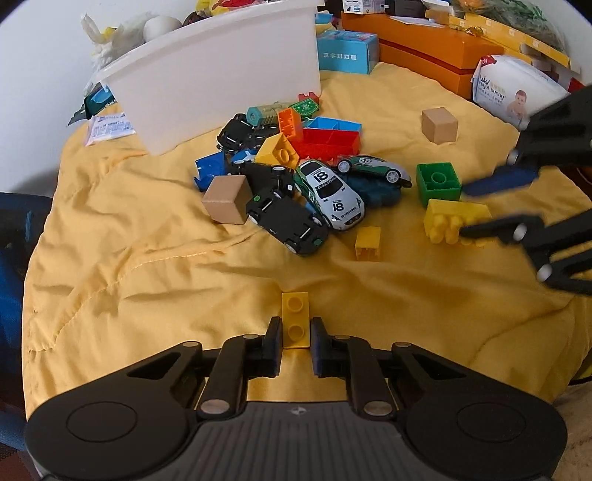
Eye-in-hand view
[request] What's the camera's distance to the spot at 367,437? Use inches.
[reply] It's 2.0 inches away.
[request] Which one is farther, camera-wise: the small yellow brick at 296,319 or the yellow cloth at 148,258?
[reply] I'd go with the yellow cloth.
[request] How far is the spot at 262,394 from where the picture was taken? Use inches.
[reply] Close to 5.6 inches.
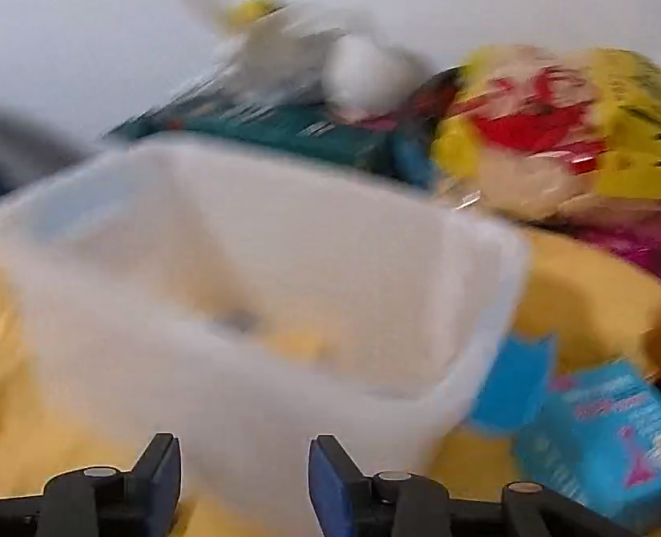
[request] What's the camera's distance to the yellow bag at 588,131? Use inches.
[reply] It's 16.8 inches away.
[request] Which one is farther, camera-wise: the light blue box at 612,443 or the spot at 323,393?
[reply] I'd go with the light blue box at 612,443.
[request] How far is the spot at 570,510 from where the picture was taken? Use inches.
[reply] Close to 3.3 inches.
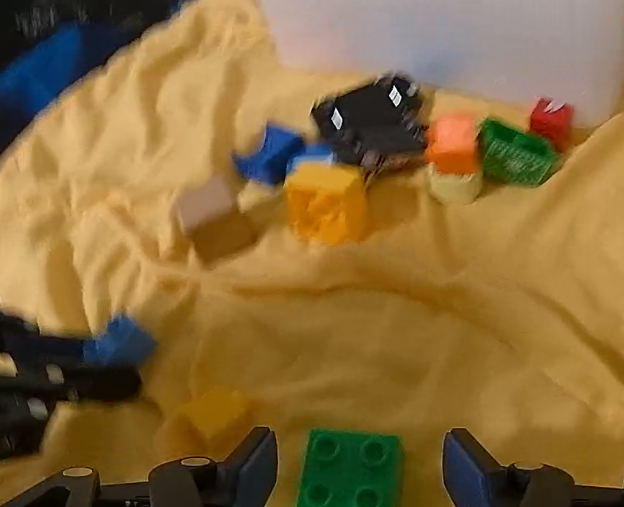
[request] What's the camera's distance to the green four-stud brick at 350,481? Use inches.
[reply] It's 6.0 inches away.
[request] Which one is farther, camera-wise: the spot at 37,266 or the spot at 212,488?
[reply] I'd go with the spot at 37,266.
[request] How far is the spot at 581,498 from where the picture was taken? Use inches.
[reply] Close to 3.1 inches.
